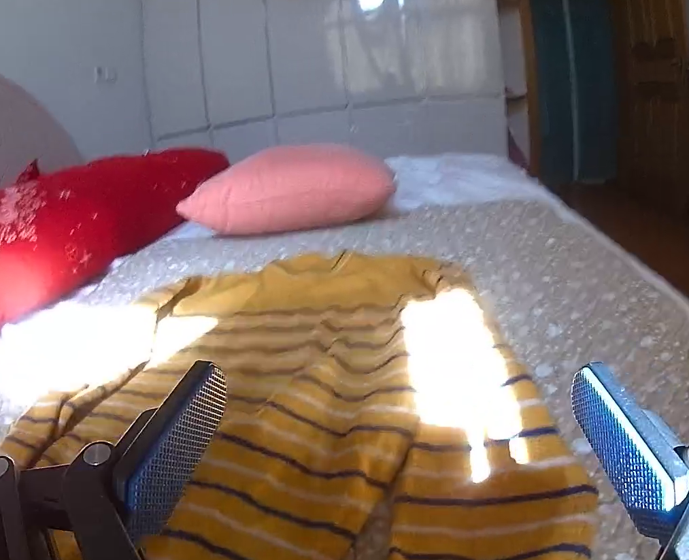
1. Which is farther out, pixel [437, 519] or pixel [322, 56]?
pixel [322, 56]
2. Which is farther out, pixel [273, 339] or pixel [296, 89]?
pixel [296, 89]
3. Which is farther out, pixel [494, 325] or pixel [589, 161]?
pixel [589, 161]
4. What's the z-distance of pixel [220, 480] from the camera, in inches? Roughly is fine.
9 inches
